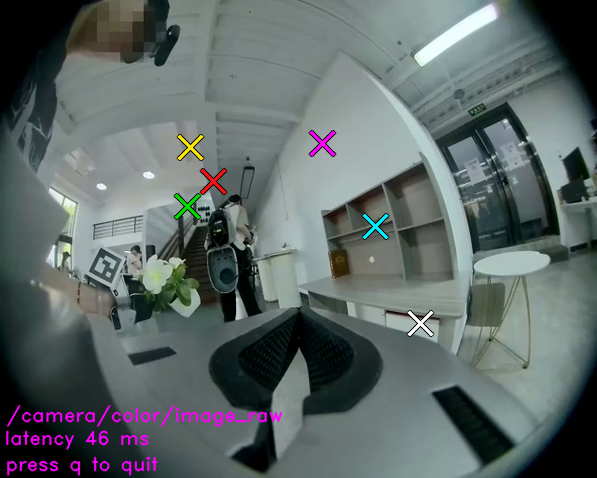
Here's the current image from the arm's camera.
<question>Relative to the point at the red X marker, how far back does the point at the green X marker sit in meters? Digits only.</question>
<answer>2.01</answer>
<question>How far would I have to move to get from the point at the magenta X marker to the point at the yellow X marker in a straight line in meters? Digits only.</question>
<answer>3.10</answer>
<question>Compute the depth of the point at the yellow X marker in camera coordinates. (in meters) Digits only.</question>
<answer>2.40</answer>
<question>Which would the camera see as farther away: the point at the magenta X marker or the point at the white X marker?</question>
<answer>point at the magenta X marker</answer>
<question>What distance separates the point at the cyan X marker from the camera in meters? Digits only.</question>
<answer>0.81</answer>
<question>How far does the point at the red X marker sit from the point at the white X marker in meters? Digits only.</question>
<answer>3.46</answer>
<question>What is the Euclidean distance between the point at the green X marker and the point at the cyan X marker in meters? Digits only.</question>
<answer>6.24</answer>
